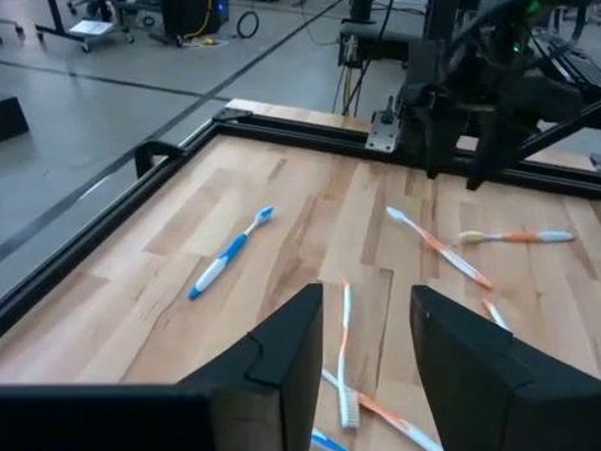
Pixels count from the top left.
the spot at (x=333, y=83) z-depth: 3.480 metres
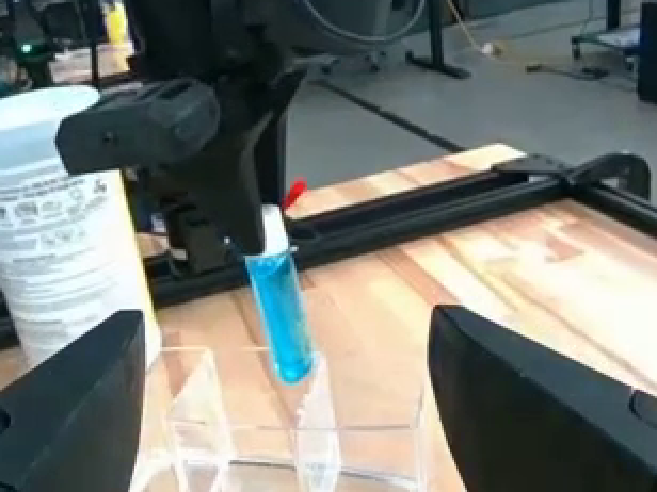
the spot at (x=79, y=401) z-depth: 0.072 metres
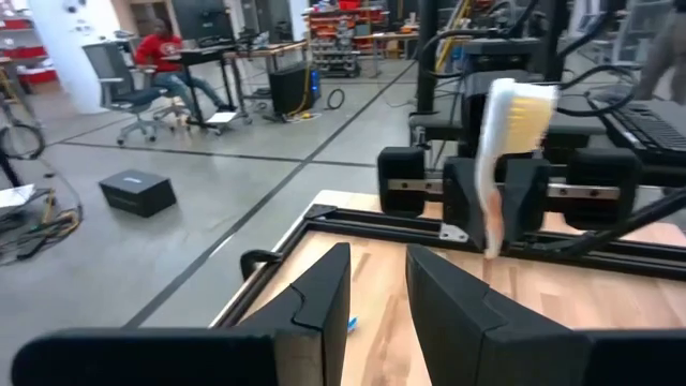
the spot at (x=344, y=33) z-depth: 5.491 metres
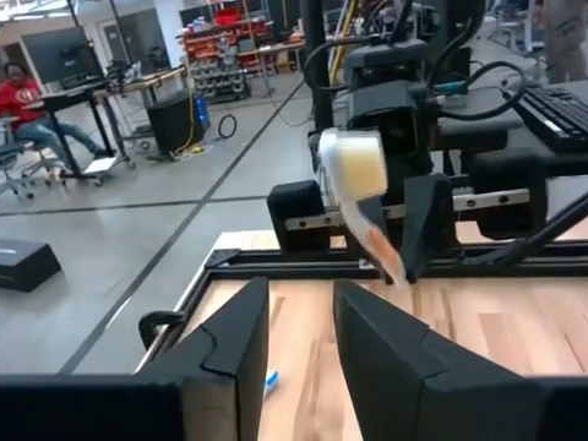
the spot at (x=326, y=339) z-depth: 0.580 metres
